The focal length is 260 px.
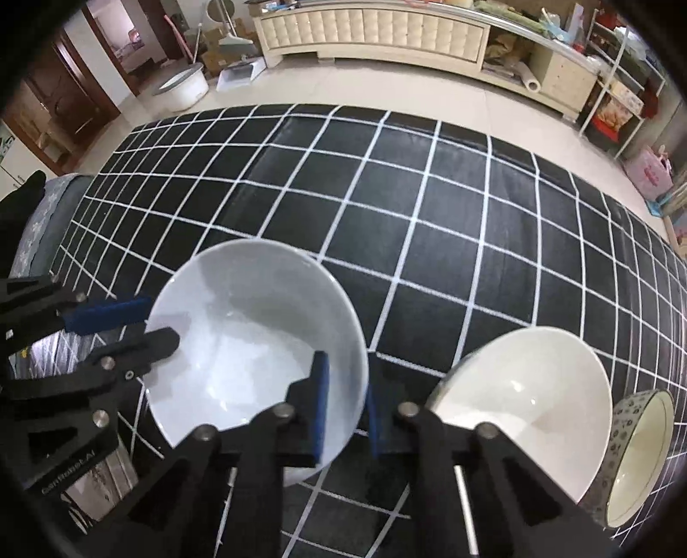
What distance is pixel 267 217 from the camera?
7.22 inches

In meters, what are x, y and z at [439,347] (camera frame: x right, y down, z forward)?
(0.056, 0.033, 0.145)

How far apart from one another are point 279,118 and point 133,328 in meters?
0.243

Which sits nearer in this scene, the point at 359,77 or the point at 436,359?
the point at 436,359

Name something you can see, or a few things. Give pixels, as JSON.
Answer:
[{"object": "patterned bowl", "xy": [640, 455]}]

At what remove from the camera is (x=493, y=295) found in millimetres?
150

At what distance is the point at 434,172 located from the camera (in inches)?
7.20

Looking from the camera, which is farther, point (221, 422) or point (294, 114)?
point (294, 114)

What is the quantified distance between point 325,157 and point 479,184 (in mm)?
127

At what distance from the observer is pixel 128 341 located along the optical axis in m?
0.089

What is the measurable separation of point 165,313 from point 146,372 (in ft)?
0.105

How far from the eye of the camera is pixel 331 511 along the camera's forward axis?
0.389ft

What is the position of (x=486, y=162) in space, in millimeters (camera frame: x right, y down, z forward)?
(122, -110, 183)

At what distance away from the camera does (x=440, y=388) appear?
0.297ft

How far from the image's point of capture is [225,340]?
13.7 cm

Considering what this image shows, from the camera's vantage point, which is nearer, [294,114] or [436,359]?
[436,359]

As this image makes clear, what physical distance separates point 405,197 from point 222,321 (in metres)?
0.147

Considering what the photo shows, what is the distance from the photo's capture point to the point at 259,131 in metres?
0.219
